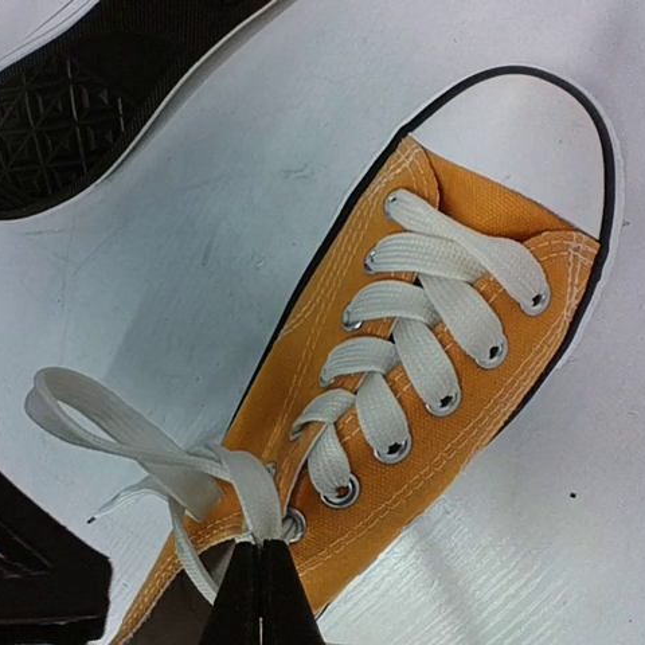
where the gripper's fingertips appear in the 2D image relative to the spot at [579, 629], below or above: above
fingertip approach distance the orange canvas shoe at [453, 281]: 3.9 cm
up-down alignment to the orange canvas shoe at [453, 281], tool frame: up 4.9 cm
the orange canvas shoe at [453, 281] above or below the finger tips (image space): above
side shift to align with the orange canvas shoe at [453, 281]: right 4.4 cm
